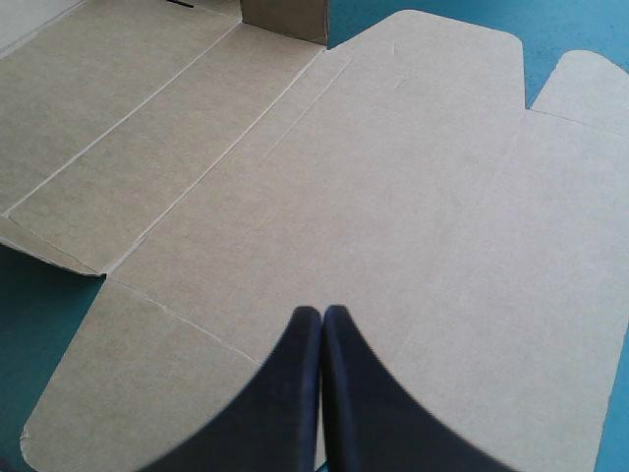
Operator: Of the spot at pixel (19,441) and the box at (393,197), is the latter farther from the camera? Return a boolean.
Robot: True
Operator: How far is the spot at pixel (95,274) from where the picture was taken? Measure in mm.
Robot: 312
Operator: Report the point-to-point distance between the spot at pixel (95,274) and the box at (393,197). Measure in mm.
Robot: 204
